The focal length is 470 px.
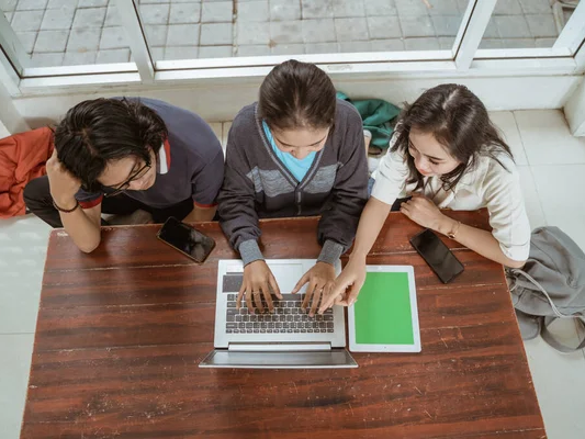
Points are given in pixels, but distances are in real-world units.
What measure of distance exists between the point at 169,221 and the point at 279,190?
34cm

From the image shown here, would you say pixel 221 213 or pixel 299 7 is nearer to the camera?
pixel 221 213

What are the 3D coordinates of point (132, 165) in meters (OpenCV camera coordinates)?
(-0.39, -0.13, 1.16)

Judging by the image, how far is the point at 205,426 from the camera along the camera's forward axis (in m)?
1.16

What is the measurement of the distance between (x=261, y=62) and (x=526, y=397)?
5.45 ft

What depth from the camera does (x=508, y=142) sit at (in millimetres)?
2347

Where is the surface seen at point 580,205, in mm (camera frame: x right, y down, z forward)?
(1323, -63, 2201)

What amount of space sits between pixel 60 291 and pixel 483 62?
196cm

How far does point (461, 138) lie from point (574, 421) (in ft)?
4.43

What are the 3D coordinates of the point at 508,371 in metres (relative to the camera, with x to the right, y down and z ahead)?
(0.55, 0.39, 1.21)

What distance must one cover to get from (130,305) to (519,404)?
103cm

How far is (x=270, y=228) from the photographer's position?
4.54 feet

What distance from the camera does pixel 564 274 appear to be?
1812 millimetres

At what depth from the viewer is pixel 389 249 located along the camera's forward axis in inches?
53.2

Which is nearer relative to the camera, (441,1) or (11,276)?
(11,276)

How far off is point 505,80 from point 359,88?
2.21ft

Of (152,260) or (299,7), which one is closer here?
(152,260)

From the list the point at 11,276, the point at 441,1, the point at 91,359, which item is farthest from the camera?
the point at 441,1

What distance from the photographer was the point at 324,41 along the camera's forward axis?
7.89 feet

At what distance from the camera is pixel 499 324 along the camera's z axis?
1.26 meters

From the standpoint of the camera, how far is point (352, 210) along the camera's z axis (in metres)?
1.44

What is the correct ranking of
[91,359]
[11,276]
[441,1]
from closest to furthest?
[91,359], [11,276], [441,1]

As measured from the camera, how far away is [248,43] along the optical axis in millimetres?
2397
